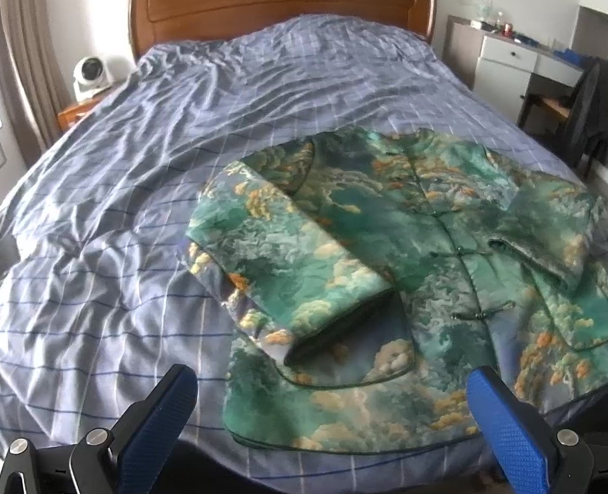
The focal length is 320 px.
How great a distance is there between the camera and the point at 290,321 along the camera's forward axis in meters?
0.290

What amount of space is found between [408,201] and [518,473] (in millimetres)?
452

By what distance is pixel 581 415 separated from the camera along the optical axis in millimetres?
263

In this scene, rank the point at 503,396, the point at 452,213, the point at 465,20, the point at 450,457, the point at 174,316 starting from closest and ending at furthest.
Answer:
the point at 503,396, the point at 450,457, the point at 174,316, the point at 452,213, the point at 465,20

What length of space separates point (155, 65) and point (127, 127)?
73.2cm

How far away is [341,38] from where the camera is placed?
4.341 feet

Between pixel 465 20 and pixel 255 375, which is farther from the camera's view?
pixel 465 20

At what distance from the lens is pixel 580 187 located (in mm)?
409

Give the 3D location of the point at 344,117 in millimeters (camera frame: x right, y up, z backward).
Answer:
(95, 324, -759)

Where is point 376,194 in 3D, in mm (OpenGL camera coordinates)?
(111, 83, -490)

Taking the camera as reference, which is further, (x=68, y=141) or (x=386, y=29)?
(x=386, y=29)

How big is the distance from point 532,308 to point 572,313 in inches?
2.78

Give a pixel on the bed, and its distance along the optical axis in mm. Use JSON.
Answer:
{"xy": [134, 223], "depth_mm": 492}

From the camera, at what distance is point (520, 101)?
5.084ft

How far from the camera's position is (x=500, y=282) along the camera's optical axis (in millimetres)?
337

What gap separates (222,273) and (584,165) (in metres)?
2.478

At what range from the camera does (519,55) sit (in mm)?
1332

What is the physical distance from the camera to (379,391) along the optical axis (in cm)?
26.9
